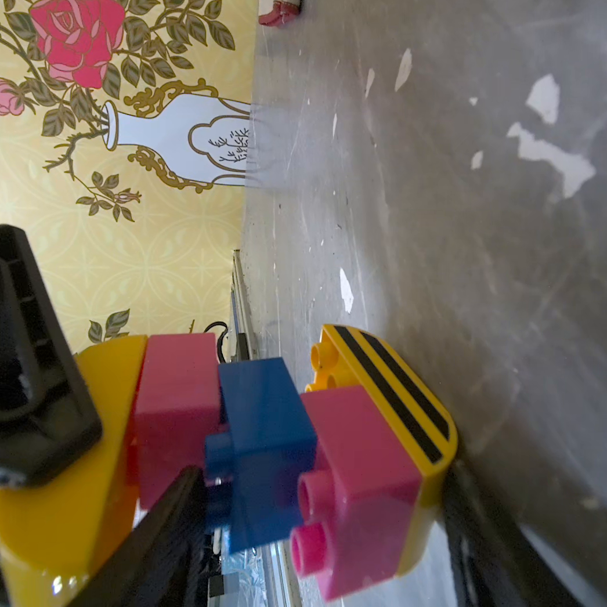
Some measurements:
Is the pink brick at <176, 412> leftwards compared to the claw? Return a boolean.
True
